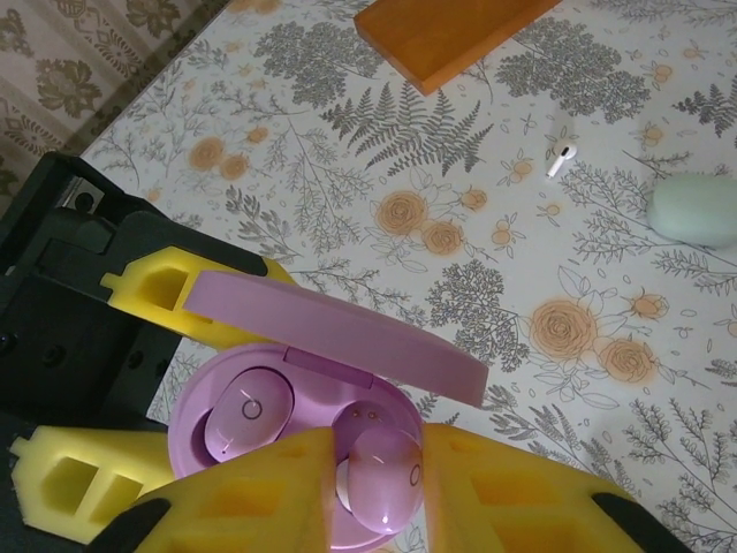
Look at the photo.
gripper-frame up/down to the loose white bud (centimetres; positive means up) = 1.3
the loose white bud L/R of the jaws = right
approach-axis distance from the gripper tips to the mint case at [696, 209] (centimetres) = 19.7
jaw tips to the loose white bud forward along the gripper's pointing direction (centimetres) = 26.4
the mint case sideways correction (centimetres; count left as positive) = -20.2
